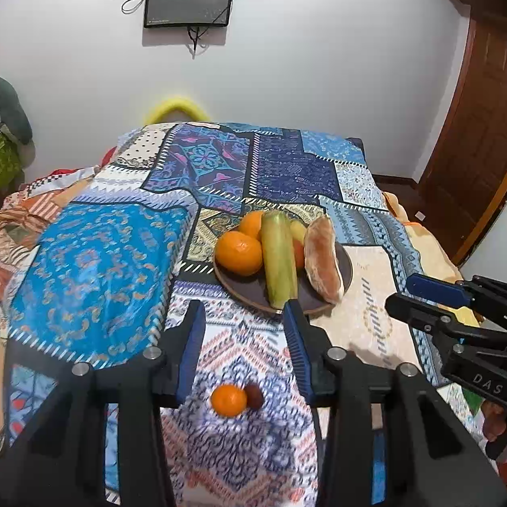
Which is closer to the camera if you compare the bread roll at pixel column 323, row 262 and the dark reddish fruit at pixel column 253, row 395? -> The dark reddish fruit
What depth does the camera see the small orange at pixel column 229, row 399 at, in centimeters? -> About 19.1 cm
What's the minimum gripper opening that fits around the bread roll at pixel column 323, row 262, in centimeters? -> About 4.1 cm
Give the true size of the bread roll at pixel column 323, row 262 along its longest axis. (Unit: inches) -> About 3.9 in
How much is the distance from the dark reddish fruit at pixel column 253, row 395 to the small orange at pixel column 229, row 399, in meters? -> About 0.027 m
